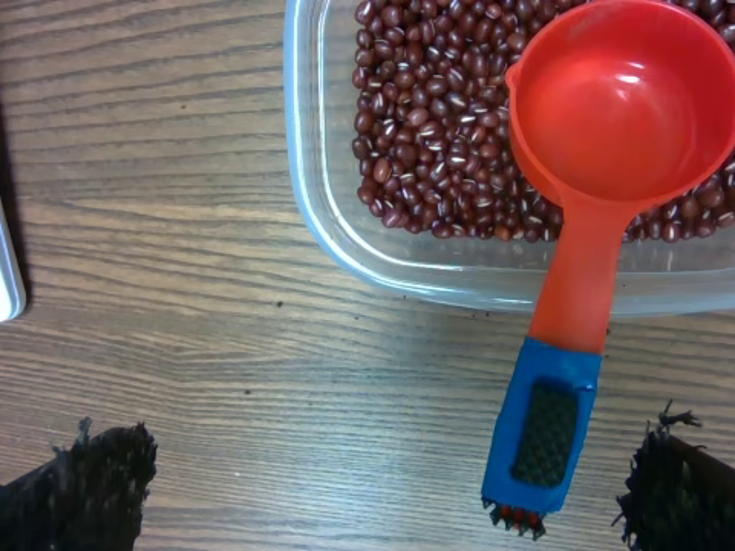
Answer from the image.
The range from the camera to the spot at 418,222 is 7.1 inches.
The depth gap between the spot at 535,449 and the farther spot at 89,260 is 5.2 inches.
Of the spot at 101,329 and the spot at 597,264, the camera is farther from the spot at 101,329.
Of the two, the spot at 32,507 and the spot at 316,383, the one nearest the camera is the spot at 32,507.
